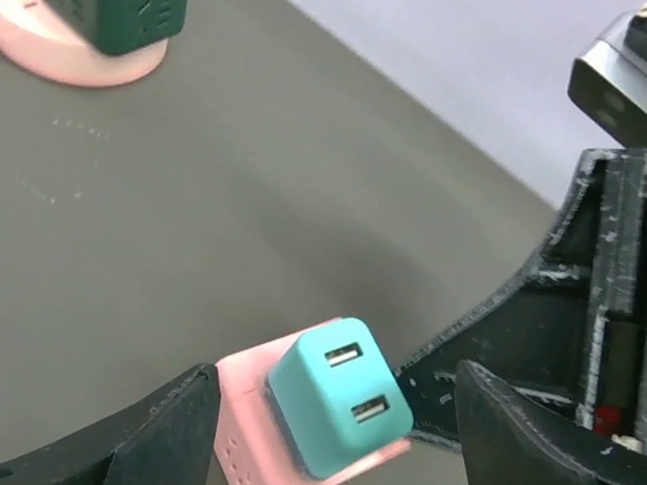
Prompt: Which way should the gripper move sideways to line up with the pink socket cube at (255, 463), left or right?
Response: left

Prompt: To move the pink socket cube at (255, 463) onto the spot where the teal two-port USB plug at (339, 395) is, which way and how far in camera left/right, up/down and forward/back? [centimetres]
Response: right 3.0 centimeters; up 2.8 centimeters; back 1.9 centimeters

